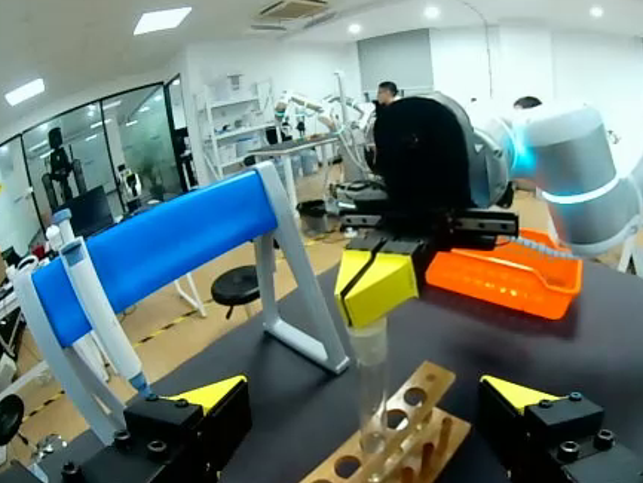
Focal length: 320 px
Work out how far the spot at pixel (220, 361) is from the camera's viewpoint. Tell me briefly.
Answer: Depth: 0.45m.
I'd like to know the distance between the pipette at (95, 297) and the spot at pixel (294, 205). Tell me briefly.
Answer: That's roughly 3.06m.
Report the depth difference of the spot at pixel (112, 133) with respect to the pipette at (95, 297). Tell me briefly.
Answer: About 4.17m further away.
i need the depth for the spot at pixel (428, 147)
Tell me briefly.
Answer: 0.20m, roughly.
